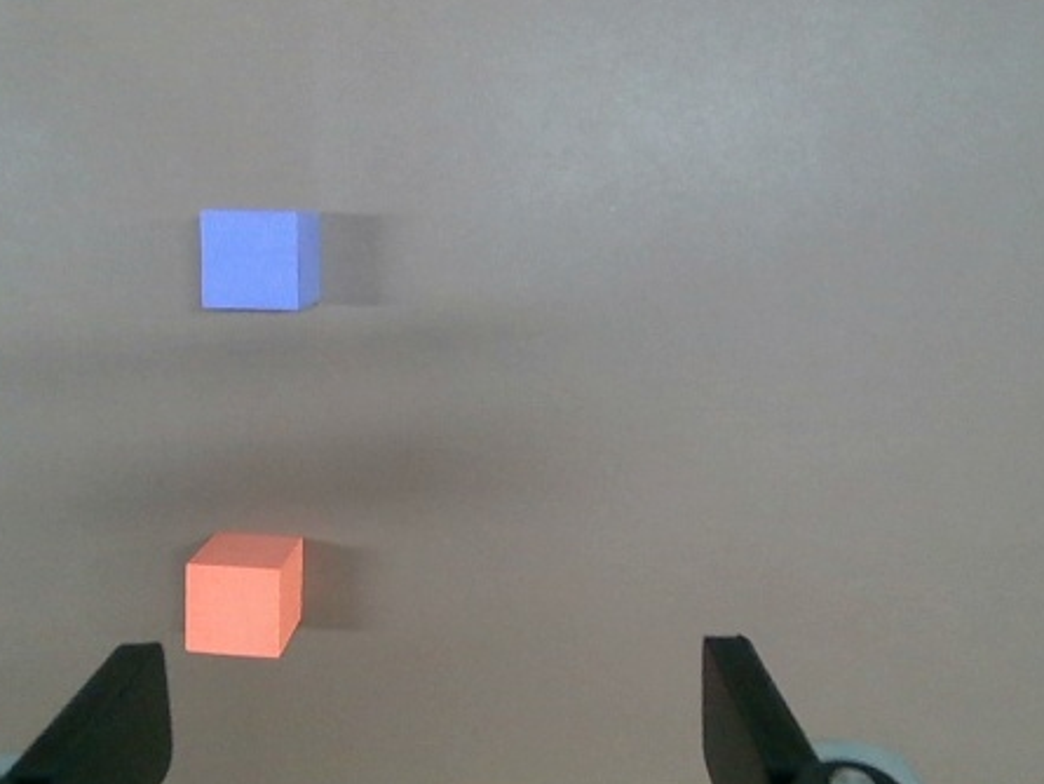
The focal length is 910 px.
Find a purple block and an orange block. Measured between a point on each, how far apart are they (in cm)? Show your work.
Purple block: pixel (259, 257), depth ≈ 55.3 cm
Orange block: pixel (245, 595), depth ≈ 58.4 cm
Gap across the image ≈ 21.6 cm
Depth gap = 58.4 − 55.3 = 3.1 cm
Straight-line distance = √(gap across the image² + depth gap²) = √(21.6² + 3.1²) = 21.8 cm
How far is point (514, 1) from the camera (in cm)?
58.7
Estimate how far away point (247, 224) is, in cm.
55.2
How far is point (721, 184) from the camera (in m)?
0.598
